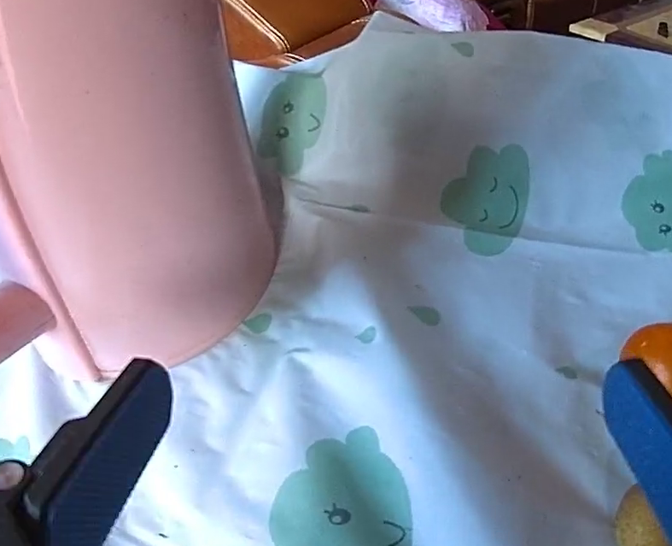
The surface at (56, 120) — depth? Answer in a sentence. In this image, the depth of the surface at (56, 120) is roughly 5.6 inches.
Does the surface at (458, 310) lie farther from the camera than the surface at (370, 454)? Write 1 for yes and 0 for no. 1
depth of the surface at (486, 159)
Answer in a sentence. Along the camera's viewing axis, the surface at (486, 159) is 10.3 inches out.
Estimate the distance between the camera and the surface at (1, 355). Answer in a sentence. Measured from the camera, the surface at (1, 355) is 6.2 inches away.
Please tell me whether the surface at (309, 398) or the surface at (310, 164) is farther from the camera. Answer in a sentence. As for the surface at (309, 398) and the surface at (310, 164), the farther away is the surface at (310, 164).
